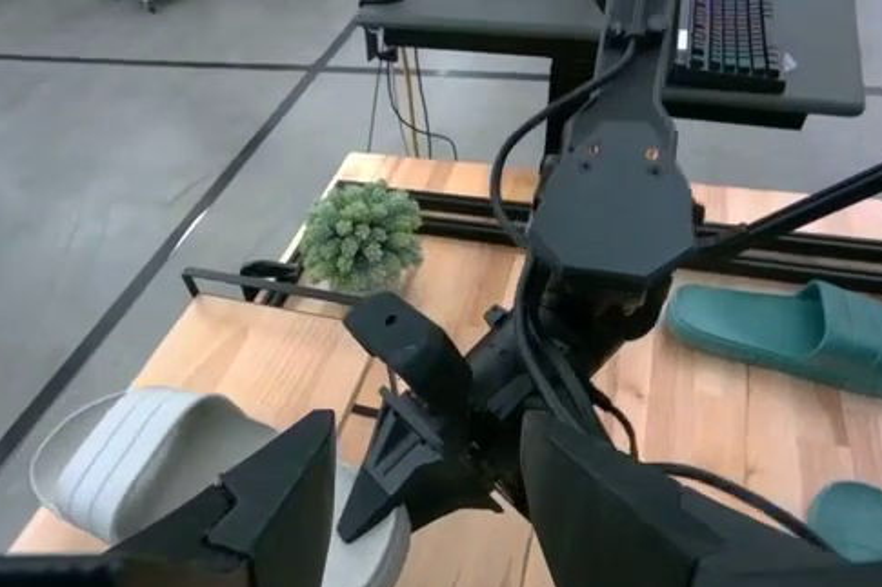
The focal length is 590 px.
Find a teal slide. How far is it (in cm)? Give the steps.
Location: (826, 335)
Opposite edges: (802, 376), (826, 284)
Span in pixels = √((826 - 802)² + (376 - 284)²) = 95 px
Real span ≈ 9.8 cm
Distance = focal length · real span / span in pixels = 590 · 9.8 / 95 = 60.9 cm
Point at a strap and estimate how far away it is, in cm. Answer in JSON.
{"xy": [862, 346], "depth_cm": 55.8}
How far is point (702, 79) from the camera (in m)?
0.905
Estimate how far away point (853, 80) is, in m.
0.865
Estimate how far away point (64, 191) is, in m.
2.707
